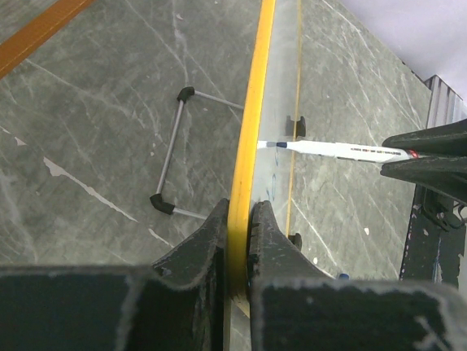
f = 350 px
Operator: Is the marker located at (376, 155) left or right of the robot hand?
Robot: Right
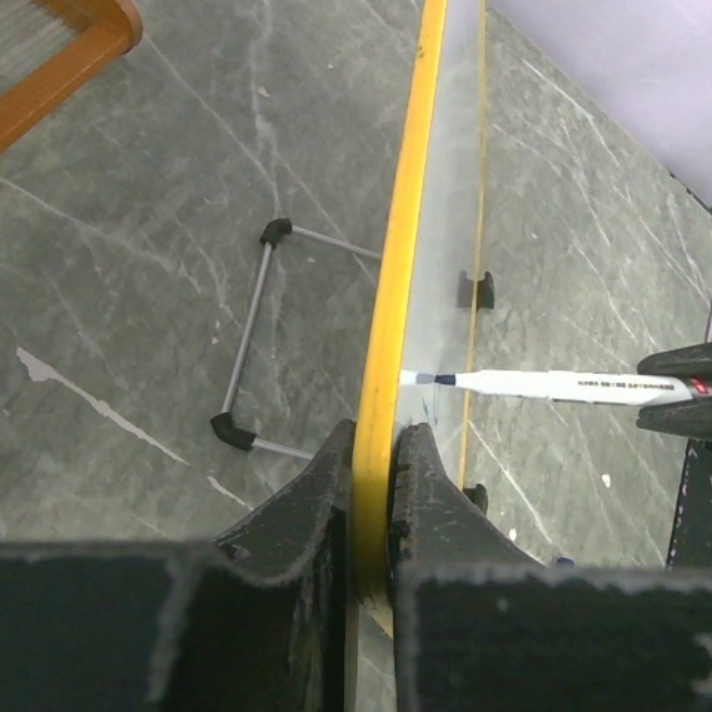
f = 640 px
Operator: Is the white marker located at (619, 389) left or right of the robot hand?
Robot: Right
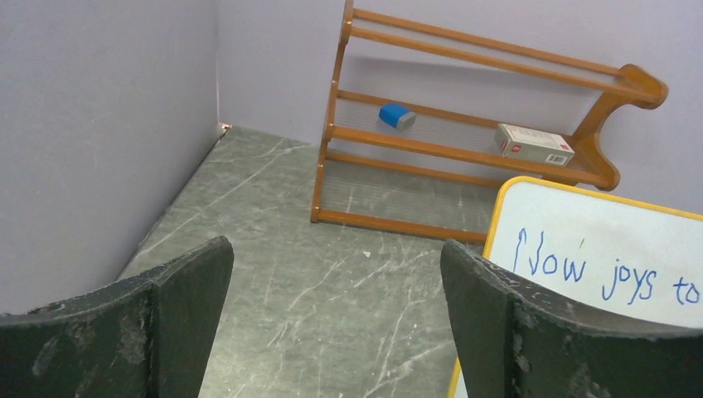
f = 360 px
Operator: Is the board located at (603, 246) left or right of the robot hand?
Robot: Right
